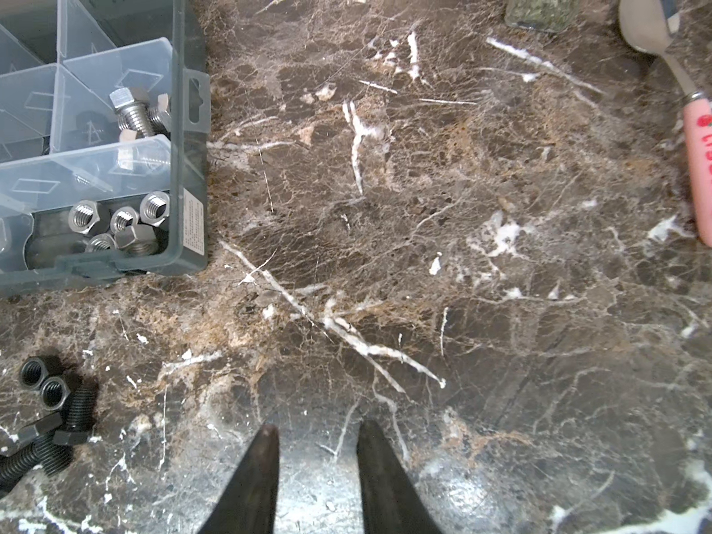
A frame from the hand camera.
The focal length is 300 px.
> TCP to the pink-handled spoon @ (649, 19), side/vertical/depth components?
A. right: 22.2 cm, up: 13.4 cm and forward: 18.5 cm
B. right: 22.2 cm, down: 13.4 cm and forward: 18.5 cm
C. left: 22.2 cm, down: 13.4 cm and forward: 18.5 cm
D. left: 22.2 cm, up: 13.4 cm and forward: 18.5 cm
A
> Must the jaws be moved left so they line up with the dark hex nut @ (40, 366)?
A. No
B. Yes
B
> In the approach direction, what's the distance between the fingertips and the dark hex nut @ (40, 366)?
A. 6.8 cm
B. 9.8 cm
B
